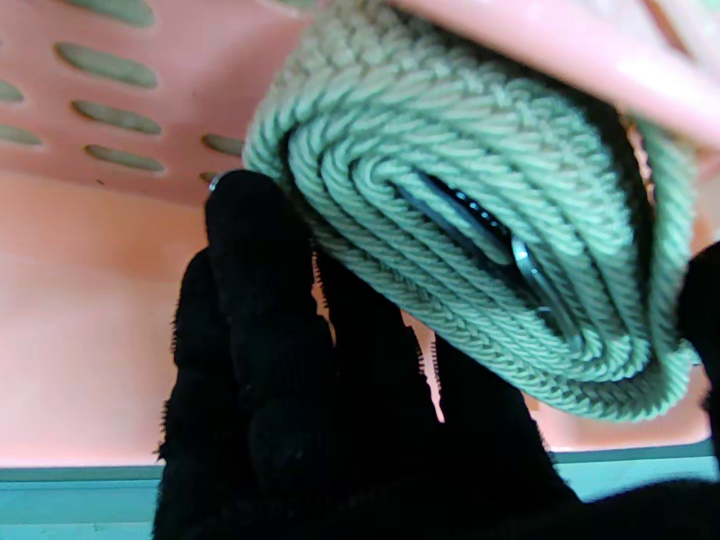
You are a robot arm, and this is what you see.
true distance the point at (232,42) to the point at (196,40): 8 mm
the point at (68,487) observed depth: 359 mm
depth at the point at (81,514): 347 mm
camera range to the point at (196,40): 92 mm
